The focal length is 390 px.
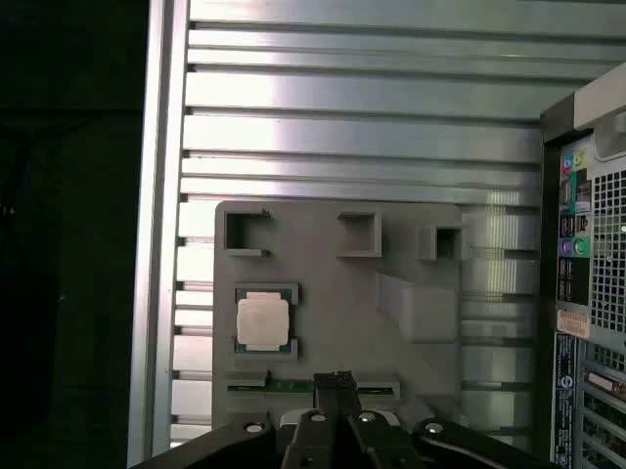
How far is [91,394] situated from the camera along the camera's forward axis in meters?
1.167

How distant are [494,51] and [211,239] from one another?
31.0cm

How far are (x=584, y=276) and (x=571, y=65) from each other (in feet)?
0.643

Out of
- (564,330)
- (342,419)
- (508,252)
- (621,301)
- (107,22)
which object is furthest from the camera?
(107,22)

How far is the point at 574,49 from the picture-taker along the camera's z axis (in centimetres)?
35.1

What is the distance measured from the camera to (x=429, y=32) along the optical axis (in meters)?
0.352

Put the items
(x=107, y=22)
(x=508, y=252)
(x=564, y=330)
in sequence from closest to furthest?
(x=564, y=330) → (x=508, y=252) → (x=107, y=22)

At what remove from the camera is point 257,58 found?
13.89 inches

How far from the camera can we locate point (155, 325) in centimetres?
34.9

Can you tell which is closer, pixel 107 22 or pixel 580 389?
pixel 580 389

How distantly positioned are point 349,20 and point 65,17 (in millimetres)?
1241

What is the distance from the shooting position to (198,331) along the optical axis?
0.348m

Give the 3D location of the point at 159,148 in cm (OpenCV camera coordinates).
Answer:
(-13.7, -8.2, 35.1)

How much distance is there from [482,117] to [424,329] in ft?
0.778

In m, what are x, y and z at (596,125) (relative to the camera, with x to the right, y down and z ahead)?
(0.211, -0.084, 0.284)

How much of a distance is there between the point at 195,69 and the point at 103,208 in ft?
3.248

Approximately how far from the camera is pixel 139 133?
46.85 inches

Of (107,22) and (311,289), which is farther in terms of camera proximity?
(107,22)

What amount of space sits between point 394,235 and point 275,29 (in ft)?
0.713

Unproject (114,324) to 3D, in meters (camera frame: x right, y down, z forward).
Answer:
(-0.596, 0.263, 1.173)

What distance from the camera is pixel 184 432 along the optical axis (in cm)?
34.3

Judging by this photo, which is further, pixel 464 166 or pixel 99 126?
pixel 99 126

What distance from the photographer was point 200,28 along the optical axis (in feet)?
1.164
